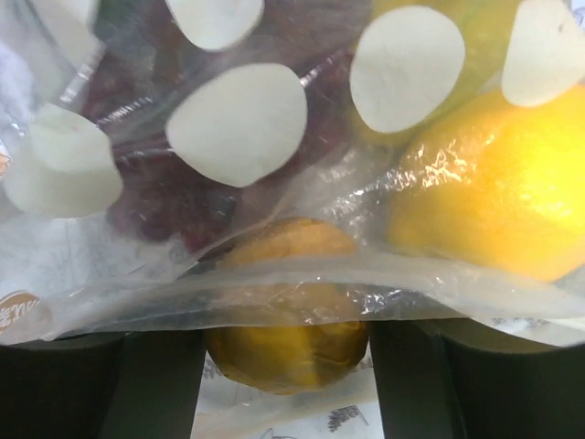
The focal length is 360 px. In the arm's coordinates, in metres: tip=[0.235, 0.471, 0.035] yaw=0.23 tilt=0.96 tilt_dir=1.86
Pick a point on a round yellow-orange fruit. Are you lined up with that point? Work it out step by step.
Round yellow-orange fruit: at (283, 360)
Spot straight below the gripper: (292, 268)
Offset right in the picture ≈ 0.002 m
Offset up in the picture ≈ -0.025 m
Picture right, in the arm's axes = (cos(yaw), sin(yaw)) = (cos(0.23), sin(0.23)) = (0.974, 0.228)
Picture up, in the arm's axes = (-sin(yaw), cos(yaw)) = (-0.228, 0.974)
Move = offset right · picture right + offset up · picture up = 0.002 · (0.974, 0.228) + (-0.025) · (-0.228, 0.974) = (0.008, -0.024) m
New position = tip + move = (0.235, 0.471) + (0.008, -0.024) = (0.243, 0.447) m
Distance to move = √(0.008² + (-0.024)²) = 0.025 m
Lined up (within 0.02 m)? 0.025 ≥ 0.02, so no
